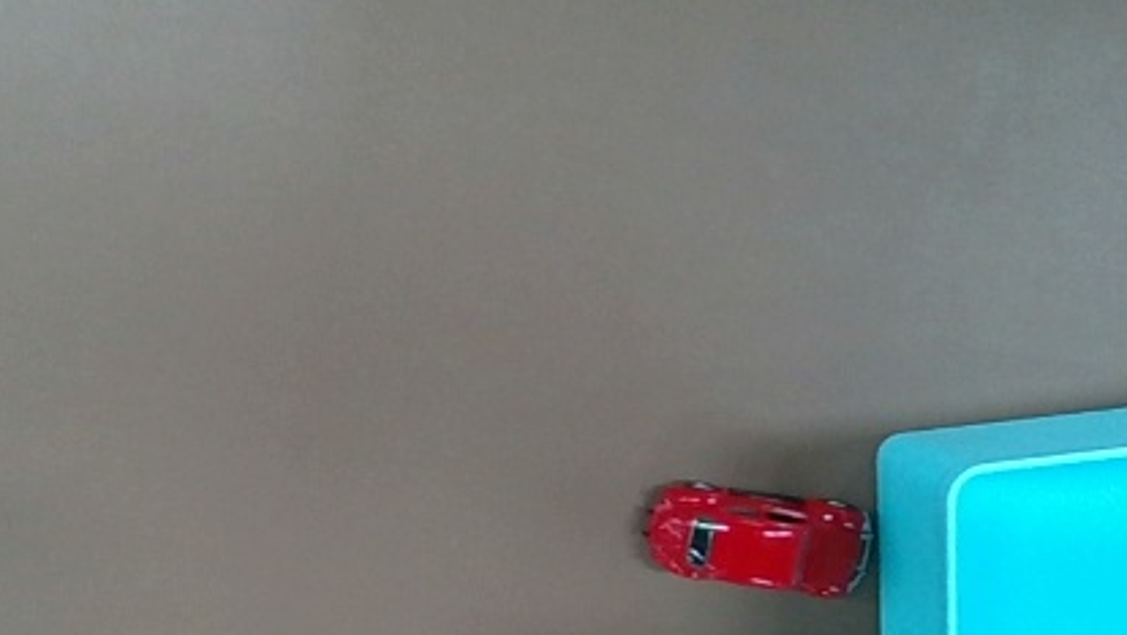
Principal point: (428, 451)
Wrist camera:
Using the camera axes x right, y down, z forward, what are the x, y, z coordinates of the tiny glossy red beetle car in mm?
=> (161, 43, 505)
